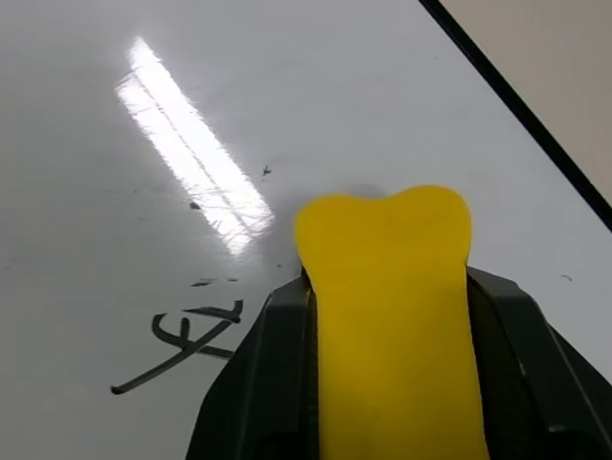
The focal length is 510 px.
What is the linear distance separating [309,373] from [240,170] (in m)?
0.055

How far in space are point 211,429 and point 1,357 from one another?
0.056 metres

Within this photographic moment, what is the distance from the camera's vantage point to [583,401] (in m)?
0.060

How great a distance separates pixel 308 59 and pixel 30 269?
0.243ft

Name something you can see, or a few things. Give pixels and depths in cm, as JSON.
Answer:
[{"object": "drawings", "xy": [196, 329], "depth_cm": 10.3}, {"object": "yellow eraser", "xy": [389, 362], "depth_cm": 7.7}]

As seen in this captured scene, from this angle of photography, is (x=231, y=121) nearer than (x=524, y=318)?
No

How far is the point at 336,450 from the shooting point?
7.2 cm

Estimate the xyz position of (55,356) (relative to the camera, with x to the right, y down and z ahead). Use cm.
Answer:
(-4.7, 2.4, 9.8)

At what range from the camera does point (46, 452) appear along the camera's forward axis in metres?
0.092

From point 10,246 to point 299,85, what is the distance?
0.069 meters

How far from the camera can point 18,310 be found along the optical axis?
99mm

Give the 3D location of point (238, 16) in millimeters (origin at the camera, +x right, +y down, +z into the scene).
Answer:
(-16, -49, 119)

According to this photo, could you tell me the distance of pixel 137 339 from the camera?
100mm

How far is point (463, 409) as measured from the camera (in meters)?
0.073

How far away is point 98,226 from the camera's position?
105mm

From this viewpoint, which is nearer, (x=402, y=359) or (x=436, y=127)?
(x=402, y=359)

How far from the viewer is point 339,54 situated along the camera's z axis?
4.71 inches
